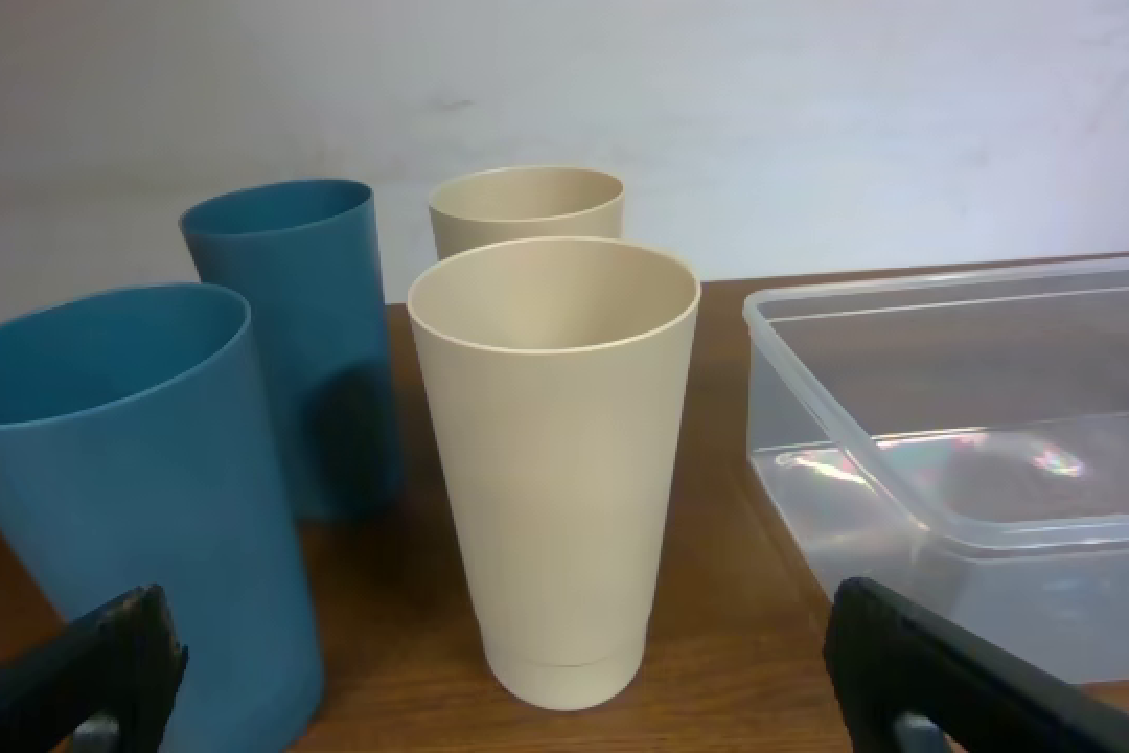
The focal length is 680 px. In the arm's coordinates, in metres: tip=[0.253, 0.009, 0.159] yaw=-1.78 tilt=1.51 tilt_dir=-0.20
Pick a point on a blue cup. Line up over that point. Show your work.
Blue cup: at (283, 237)
Spot straight below the gripper: below the picture
Error right in the picture ≈ -0.094 m
Error up in the picture ≈ 0.208 m
Picture right, in the arm's axes = (cos(yaw), sin(yaw)) = (cos(-1.78), sin(-1.78)) = (-0.208, -0.978)
Picture up, in the arm's axes = (-sin(yaw), cos(yaw)) = (0.978, -0.208)
Move = error right × picture right + error up × picture up = -0.094 × (-0.208, -0.978) + 0.208 × (0.978, -0.208) = (0.223, 0.049) m
New position = tip + move = (0.253, 0.009) + (0.223, 0.049) = (0.476, 0.058) m
Length of the move = √(0.223² + 0.049²) = 0.228 m
Lined up before moving (within 0.02 m)? 0.228 ≥ 0.02, so no
